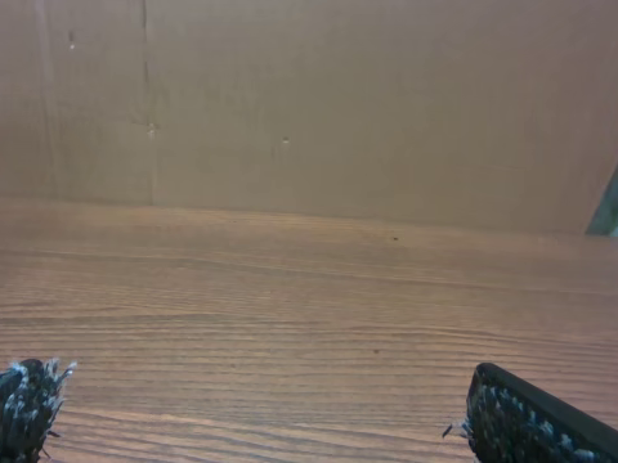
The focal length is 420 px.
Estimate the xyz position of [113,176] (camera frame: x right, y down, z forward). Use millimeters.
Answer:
(-292, -82, 598)

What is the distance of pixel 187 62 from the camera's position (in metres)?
0.543

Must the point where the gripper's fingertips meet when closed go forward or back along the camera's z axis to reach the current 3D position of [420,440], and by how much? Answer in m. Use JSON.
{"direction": "forward", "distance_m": 0.208}

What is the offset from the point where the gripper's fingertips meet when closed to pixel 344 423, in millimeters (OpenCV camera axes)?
(35, 105, 212)

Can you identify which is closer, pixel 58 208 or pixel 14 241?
pixel 14 241

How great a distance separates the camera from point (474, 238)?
2.067 feet

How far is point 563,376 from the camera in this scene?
382 millimetres

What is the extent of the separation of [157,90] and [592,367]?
22.77 inches

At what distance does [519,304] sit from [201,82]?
0.475 metres

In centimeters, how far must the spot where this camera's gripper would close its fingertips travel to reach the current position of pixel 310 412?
24.0

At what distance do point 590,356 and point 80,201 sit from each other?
2.164ft

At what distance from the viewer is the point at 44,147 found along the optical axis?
57.2 cm

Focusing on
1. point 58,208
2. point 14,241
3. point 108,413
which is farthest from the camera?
point 58,208

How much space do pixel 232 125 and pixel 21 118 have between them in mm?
303

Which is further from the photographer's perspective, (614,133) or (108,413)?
(614,133)

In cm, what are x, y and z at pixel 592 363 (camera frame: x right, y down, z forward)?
(25.5, 11.9, 40.3)

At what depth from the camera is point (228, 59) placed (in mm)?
546

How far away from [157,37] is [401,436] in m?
0.528

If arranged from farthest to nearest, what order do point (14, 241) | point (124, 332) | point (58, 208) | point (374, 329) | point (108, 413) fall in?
point (58, 208)
point (14, 241)
point (374, 329)
point (124, 332)
point (108, 413)

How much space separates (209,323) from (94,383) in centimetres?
11.2

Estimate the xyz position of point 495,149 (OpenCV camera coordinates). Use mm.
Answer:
(263, -117, 623)

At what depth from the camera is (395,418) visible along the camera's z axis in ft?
1.039

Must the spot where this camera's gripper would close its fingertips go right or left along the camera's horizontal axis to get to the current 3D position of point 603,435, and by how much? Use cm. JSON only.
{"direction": "right", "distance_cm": 5.5}

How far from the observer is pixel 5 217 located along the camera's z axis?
0.530 meters

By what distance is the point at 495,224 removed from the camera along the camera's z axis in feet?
2.209

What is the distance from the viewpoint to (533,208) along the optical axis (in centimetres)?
66.7

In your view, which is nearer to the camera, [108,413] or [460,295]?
[108,413]
